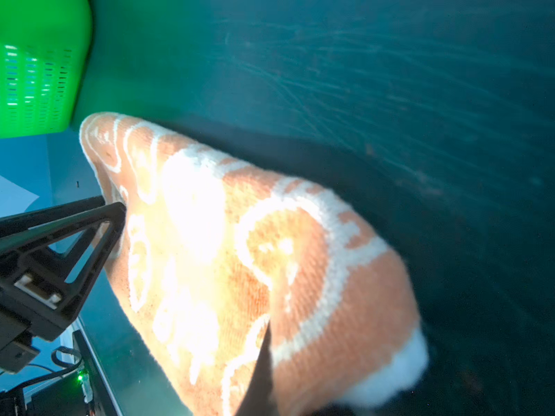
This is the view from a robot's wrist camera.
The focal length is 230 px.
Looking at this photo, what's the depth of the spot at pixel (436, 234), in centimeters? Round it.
6 cm.
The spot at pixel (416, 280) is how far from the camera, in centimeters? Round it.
7 cm.
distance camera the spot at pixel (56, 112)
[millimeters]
280 mm.
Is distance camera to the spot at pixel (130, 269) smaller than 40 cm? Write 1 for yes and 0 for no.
1
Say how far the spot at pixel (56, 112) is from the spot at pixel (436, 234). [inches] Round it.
16 in.
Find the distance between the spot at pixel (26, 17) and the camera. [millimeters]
179 mm.
